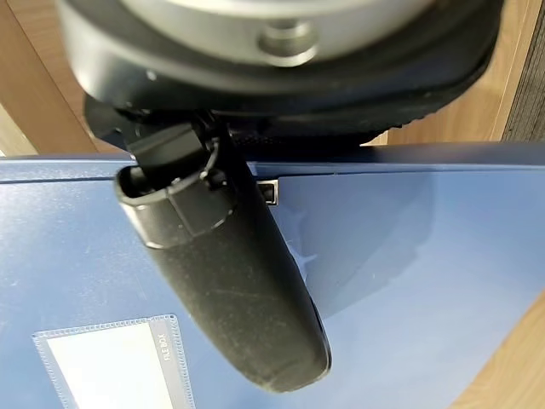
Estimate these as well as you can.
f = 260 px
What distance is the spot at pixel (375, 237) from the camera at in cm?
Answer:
11.3
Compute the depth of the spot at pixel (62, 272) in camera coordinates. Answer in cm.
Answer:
10.8
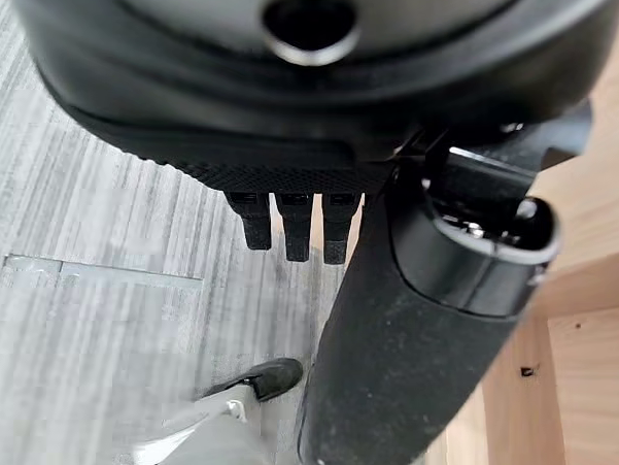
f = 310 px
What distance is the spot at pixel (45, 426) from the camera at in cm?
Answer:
49.9
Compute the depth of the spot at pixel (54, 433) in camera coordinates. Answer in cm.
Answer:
49.8
